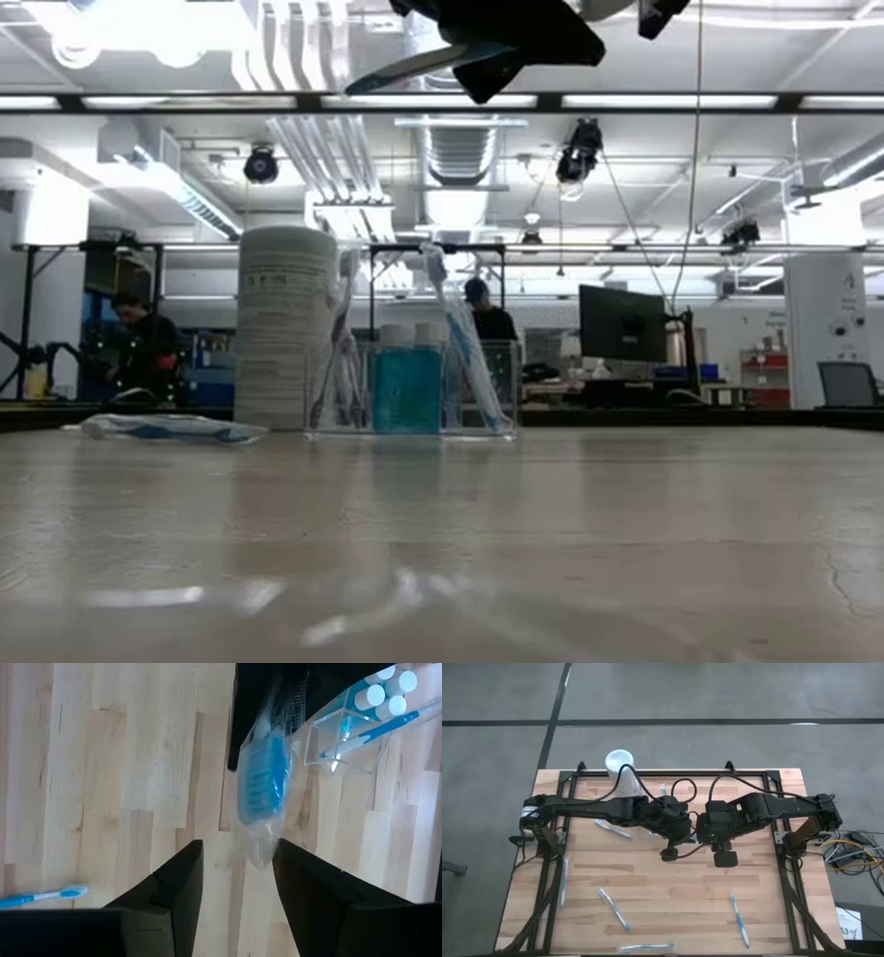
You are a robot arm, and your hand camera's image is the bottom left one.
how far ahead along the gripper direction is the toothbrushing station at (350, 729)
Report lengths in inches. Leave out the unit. 9.7
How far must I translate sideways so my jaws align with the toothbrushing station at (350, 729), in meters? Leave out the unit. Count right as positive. 0.153
